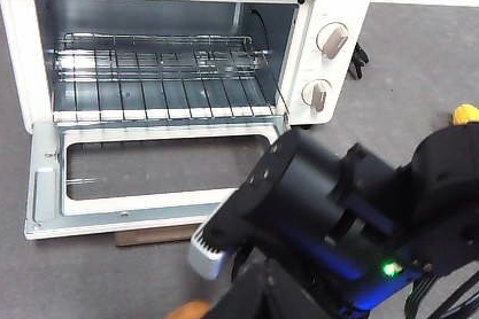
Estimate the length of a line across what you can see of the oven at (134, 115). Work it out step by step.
Physical size ≈ 34.8 cm
Opposite edges: (22, 111), (324, 122)
Size in the image = √((324 - 22)² + (122 - 111)²) = 302 px
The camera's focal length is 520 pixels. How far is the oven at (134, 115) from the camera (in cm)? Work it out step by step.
Depth = focal length · physical size / size in the image = 520 · 34.8 / 302 = 59.9 cm
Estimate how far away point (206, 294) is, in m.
0.497
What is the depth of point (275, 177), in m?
0.298
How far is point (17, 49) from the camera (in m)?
0.495
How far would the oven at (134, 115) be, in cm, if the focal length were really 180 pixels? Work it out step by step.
Depth = focal length · physical size / size in the image = 180 · 34.8 / 302 = 20.7 cm
